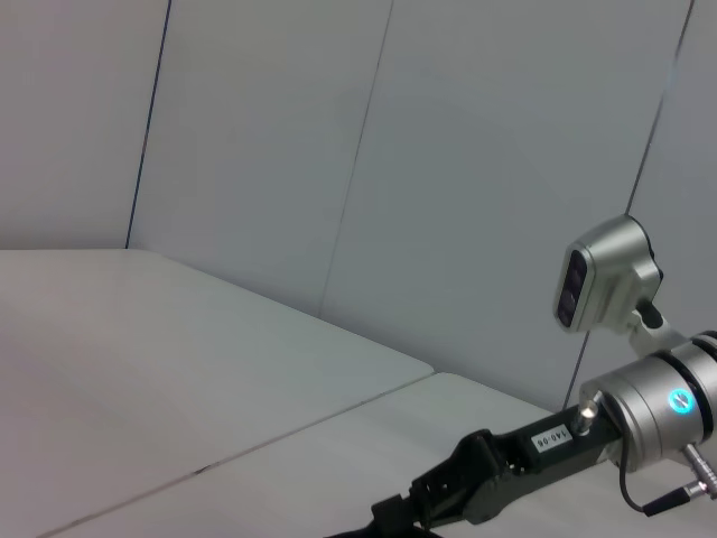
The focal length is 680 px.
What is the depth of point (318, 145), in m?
1.001
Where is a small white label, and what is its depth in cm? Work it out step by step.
Location: (551, 436)
Opposite edges: (534, 446), (568, 431)
Apparent size = √((568 − 534)² + (446 − 431)²) = 37 px
Real size ≈ 2.3 cm
Distance = focal length × real size / apparent size = 680 × 2.3 / 37 = 42.3 cm
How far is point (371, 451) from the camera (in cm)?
62.5
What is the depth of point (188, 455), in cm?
53.7
